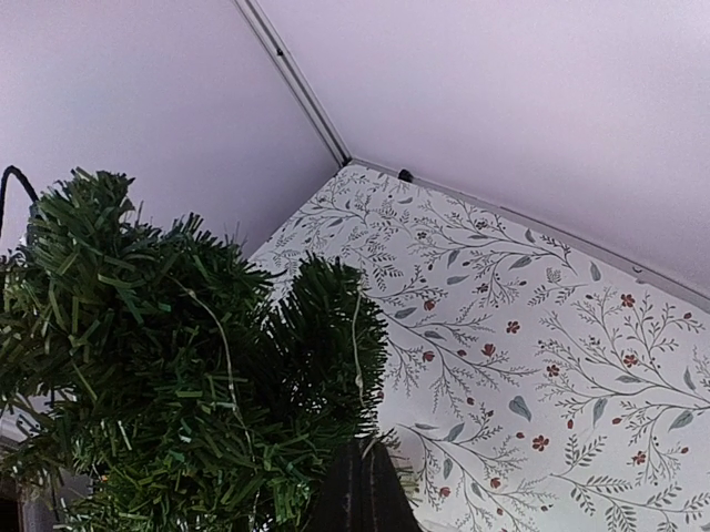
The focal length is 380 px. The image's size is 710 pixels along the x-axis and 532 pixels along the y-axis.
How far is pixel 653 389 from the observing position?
0.960 ft

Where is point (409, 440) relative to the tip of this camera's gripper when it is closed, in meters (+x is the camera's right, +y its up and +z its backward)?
(0.058, -0.145, -0.297)

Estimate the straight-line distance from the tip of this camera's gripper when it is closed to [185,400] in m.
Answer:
0.070

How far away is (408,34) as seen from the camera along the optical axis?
0.409 m

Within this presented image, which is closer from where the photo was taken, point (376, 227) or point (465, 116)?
point (465, 116)

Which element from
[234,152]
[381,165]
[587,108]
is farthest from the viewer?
[381,165]

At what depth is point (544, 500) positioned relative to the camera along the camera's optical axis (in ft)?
0.939

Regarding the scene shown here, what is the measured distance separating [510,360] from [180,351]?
0.366 metres

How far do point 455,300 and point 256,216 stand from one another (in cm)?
48.2

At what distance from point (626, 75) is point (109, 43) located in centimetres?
72.0

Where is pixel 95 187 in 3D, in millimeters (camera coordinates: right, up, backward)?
(-96, 28, -114)

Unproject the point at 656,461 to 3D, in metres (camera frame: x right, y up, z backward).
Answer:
(0.290, -0.191, -0.251)

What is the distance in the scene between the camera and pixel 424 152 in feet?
1.983

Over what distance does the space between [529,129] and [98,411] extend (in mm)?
459

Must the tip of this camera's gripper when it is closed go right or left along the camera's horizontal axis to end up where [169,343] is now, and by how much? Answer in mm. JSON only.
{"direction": "left", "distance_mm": 74}

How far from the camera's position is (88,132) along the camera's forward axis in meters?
0.510

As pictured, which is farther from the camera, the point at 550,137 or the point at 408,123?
the point at 408,123

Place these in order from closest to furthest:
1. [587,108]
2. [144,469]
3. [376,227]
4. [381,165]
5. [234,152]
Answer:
1. [144,469]
2. [587,108]
3. [376,227]
4. [234,152]
5. [381,165]

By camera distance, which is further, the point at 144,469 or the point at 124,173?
the point at 124,173

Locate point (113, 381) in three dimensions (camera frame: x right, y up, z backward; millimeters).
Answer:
(-93, -45, -120)

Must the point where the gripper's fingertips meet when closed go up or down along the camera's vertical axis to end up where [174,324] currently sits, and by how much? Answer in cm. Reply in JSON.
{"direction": "up", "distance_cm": 2.9}

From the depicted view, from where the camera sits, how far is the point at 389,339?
1.584 feet

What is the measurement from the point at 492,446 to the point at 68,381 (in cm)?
37.3

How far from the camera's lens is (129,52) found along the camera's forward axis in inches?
19.54

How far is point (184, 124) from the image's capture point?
616 millimetres

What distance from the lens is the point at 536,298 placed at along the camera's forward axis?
1.392 feet

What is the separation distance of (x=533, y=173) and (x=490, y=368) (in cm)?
25.0
